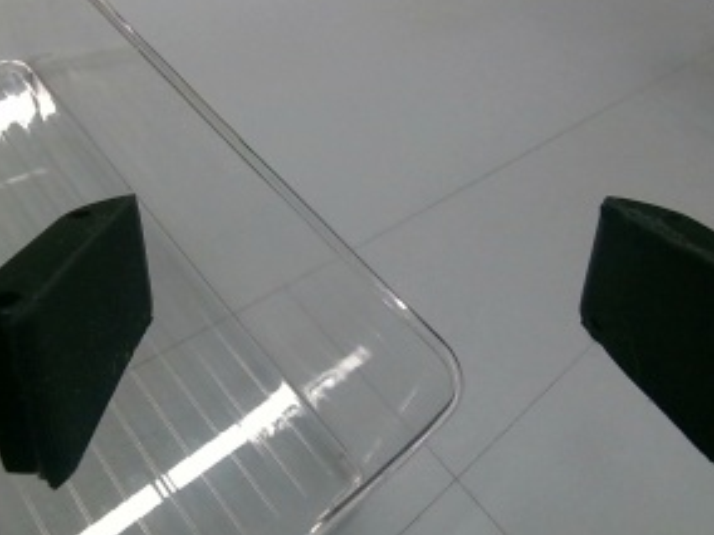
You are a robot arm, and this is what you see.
Input: At what distance from the camera does pixel <36, 272> appear?
Output: 2.8 in
Input: Of the two, pixel <504, 162> and pixel <551, 513>, which is closest to the camera?
Output: Pixel <551, 513>
Input: Can you measure pixel <184, 61> to pixel <36, 272>?
Output: 9.7 in
Input: Which of pixel <313, 458> and pixel <551, 362> is at the front, depth-wise?
Output: Pixel <313, 458>
